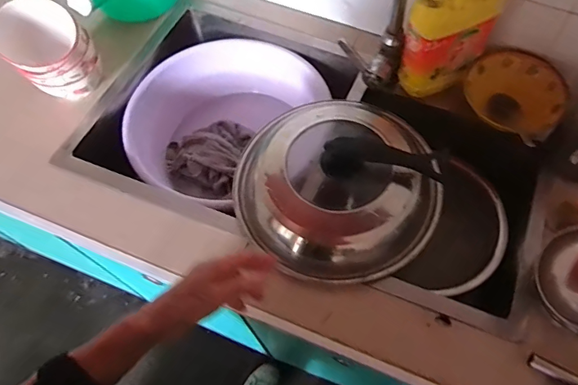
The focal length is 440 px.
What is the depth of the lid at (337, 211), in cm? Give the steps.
Endpoints: (233, 192), (443, 192)
Real size ≈ 31.7 cm
Size in pixels = 443 - 233 = 210 px
Depth = focal length * real size / size in pixels = 440 * 31.7 / 210 = 66.4 cm
